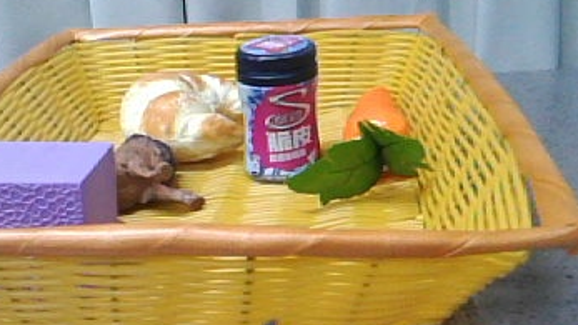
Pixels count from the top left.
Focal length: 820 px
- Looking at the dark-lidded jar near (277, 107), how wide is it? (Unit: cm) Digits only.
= 4.3
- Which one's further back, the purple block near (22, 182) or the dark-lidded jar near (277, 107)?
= dark-lidded jar
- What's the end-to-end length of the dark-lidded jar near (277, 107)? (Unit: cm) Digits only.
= 8.6
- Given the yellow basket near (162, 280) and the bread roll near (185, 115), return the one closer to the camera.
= yellow basket
